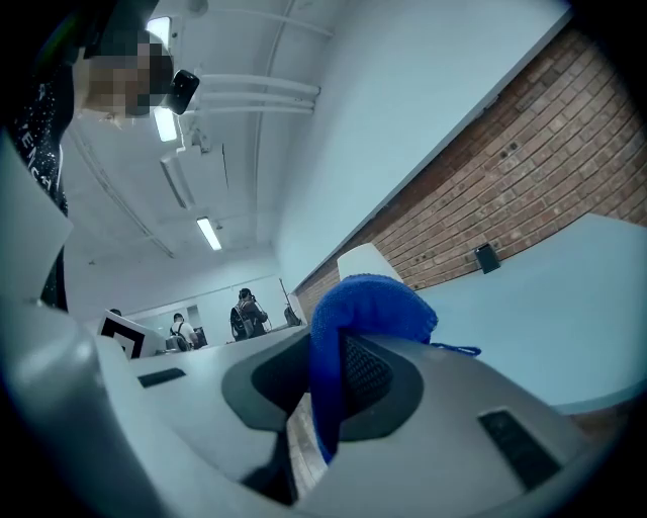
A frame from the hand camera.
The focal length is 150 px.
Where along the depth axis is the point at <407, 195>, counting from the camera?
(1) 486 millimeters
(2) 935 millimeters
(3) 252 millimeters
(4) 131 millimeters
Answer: (2) 935 millimeters
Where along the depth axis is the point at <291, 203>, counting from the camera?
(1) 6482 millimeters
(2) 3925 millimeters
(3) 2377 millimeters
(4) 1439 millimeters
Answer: (3) 2377 millimeters
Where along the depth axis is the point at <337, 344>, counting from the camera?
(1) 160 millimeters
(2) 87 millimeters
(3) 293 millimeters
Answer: (2) 87 millimeters
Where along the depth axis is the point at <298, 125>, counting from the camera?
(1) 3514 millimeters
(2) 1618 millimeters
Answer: (2) 1618 millimeters
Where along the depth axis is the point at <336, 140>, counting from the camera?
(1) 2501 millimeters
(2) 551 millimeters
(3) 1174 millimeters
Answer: (3) 1174 millimeters
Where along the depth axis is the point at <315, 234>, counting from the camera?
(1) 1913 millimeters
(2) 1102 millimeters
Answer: (1) 1913 millimeters
